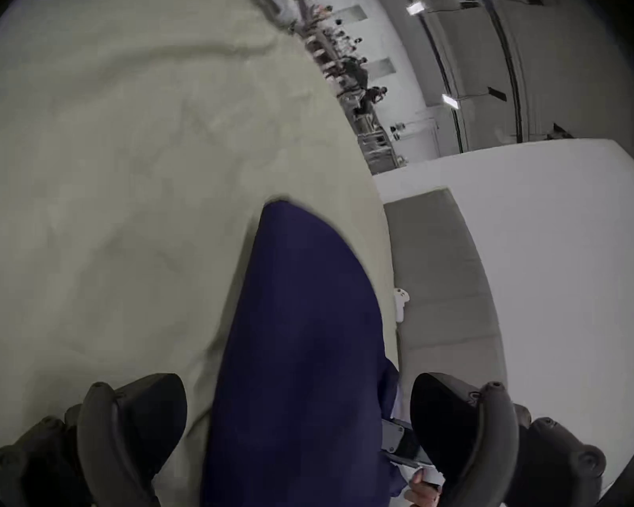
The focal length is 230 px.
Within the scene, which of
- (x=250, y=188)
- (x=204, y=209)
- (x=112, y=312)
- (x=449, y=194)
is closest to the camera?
(x=112, y=312)

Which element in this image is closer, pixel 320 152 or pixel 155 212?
pixel 155 212

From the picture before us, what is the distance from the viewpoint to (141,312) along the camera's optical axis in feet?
0.270

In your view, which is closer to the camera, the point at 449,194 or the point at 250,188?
the point at 250,188

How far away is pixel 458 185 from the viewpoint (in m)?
1.114

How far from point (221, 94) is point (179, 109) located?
0.064m

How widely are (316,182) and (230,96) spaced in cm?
17.2

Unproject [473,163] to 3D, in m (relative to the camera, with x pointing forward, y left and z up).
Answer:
(1.170, -1.008, 0.599)

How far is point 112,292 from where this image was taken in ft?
0.233

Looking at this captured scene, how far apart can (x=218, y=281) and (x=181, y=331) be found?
40 mm

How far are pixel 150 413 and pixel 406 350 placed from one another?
77.3 cm

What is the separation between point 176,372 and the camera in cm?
8.8

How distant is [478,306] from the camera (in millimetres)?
642

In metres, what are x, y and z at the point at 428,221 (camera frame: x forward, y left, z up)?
(0.971, -0.519, 0.154)

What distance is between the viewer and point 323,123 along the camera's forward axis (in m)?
0.445

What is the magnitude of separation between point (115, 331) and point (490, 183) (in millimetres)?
1486

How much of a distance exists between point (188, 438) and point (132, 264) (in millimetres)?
97

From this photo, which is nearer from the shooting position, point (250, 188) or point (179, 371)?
point (179, 371)

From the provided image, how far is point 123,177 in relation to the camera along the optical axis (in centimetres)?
8.5

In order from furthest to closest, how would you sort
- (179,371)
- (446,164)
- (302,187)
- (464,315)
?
(446,164) → (464,315) → (302,187) → (179,371)

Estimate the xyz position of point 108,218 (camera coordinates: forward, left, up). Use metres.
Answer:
(0.076, 0.098, 0.019)

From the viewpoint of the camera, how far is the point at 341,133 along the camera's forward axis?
600 millimetres

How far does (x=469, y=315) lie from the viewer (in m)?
0.640
